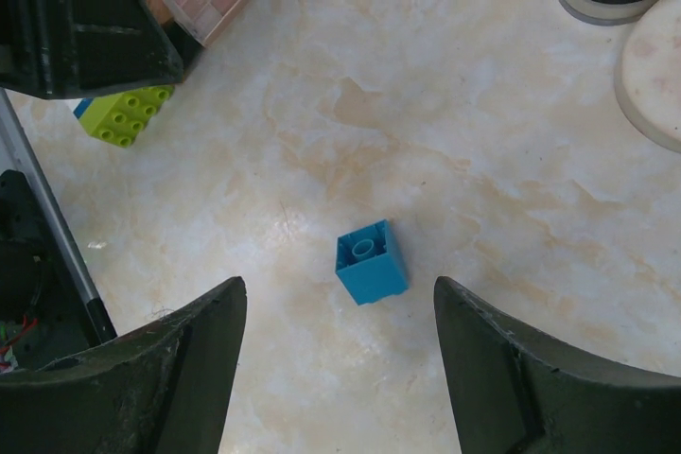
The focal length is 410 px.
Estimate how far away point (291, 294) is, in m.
0.26
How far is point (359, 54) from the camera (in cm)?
26.7
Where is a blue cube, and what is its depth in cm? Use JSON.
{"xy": [369, 267], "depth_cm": 21.7}
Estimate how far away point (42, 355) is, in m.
0.31
